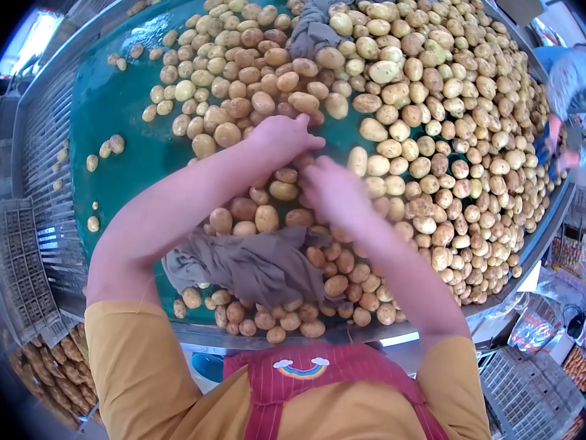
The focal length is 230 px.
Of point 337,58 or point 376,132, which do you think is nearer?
point 337,58

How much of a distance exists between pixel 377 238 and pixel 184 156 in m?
0.390

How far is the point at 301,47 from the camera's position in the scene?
0.311 m

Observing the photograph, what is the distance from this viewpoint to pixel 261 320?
17.30 inches

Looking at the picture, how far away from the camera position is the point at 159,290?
1.607ft

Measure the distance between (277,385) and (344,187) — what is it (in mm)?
264

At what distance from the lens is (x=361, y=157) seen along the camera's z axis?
0.372 metres

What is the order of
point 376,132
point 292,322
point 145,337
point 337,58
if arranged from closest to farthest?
1. point 145,337
2. point 337,58
3. point 376,132
4. point 292,322

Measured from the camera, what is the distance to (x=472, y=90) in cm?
29.5

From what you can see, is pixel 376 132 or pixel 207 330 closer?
pixel 376 132

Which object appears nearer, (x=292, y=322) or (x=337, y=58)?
(x=337, y=58)

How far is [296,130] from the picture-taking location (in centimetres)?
32.1

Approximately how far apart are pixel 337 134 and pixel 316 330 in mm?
393

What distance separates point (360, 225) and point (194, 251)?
297 millimetres

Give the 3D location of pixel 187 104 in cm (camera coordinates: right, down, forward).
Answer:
(-20.8, -22.7, 36.5)

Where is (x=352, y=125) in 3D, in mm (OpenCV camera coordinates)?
(111, -178, 387)

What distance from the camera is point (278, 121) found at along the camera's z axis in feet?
1.005

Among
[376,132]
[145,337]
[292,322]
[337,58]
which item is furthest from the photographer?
[292,322]

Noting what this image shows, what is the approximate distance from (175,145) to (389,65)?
0.436 meters

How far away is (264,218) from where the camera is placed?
0.395 meters

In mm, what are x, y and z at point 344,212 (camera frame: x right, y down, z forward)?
(70, -11, 303)

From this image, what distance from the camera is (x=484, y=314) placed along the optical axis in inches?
15.76

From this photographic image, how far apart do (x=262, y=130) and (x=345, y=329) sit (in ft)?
1.428
